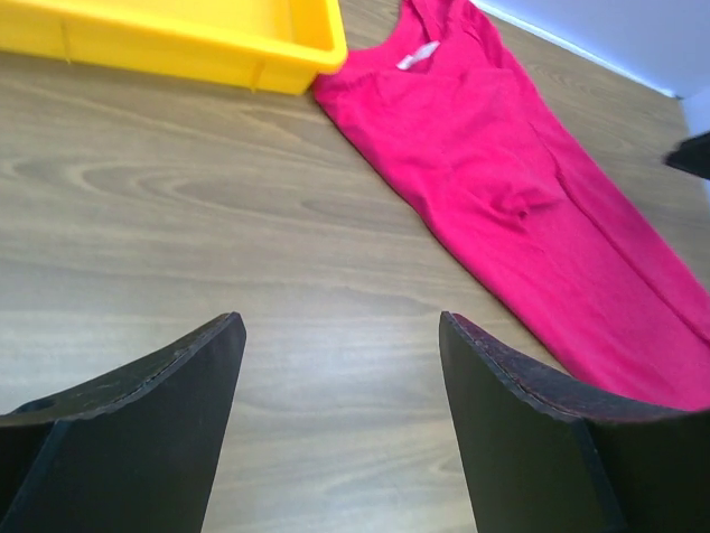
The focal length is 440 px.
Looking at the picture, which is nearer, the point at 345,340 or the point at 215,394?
the point at 215,394

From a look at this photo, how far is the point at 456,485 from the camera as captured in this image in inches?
13.55

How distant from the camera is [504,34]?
55.7cm

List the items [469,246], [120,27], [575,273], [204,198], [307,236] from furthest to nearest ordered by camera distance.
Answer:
[575,273] → [469,246] → [307,236] → [204,198] → [120,27]

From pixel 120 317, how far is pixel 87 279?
0.100ft

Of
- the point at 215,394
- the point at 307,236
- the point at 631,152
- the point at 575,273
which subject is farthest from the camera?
the point at 631,152

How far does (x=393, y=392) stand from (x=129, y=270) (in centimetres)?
21.0

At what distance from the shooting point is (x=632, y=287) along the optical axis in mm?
524

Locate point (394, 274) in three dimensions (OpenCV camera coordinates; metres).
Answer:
(0.034, 0.007, 0.375)

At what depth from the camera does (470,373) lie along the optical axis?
11.3cm

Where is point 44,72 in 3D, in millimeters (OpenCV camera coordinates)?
(-207, -130, 293)

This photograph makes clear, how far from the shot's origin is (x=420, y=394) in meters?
0.353

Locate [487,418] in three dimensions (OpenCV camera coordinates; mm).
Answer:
(31, 35, 100)

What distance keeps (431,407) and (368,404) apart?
0.058 m

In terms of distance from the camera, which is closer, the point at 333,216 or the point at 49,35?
the point at 49,35

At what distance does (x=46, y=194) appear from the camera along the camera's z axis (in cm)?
27.3

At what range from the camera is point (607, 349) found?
0.463 metres

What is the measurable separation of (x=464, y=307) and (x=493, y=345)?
0.299m

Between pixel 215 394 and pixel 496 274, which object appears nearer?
pixel 215 394

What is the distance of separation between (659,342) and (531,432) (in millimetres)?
558

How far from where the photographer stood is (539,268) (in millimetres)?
450

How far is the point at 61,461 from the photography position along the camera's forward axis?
60 millimetres

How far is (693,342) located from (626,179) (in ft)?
0.750
